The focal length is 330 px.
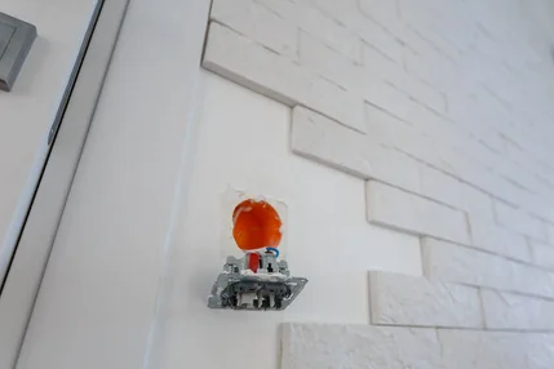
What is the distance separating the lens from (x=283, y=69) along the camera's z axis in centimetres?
49

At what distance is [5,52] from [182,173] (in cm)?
17

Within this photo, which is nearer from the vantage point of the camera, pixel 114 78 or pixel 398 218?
pixel 114 78

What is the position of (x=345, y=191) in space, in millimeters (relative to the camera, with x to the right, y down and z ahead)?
(103, 11, 485)

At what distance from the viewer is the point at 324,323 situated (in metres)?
0.39

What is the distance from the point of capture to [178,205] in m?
0.35

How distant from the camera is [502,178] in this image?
0.82 meters

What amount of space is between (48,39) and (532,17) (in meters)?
1.99

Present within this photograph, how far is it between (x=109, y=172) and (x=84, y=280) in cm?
10

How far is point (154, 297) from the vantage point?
30 cm

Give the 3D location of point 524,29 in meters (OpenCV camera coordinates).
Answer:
(1.08, -0.67, 1.39)

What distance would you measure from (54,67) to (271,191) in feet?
0.80

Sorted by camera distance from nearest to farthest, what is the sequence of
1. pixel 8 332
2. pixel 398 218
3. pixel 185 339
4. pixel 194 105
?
pixel 8 332 < pixel 185 339 < pixel 194 105 < pixel 398 218

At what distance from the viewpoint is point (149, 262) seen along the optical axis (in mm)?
312

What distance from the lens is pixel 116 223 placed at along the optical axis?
309 mm

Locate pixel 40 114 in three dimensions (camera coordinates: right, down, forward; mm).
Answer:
(-190, -57, 286)

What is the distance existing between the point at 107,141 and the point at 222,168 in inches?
4.7

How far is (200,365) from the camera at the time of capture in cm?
31

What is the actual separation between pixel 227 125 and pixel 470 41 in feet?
3.02

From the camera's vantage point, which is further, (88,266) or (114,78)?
(114,78)

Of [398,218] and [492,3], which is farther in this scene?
[492,3]

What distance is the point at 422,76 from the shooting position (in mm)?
735

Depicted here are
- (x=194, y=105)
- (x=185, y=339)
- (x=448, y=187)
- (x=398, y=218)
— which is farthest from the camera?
(x=448, y=187)
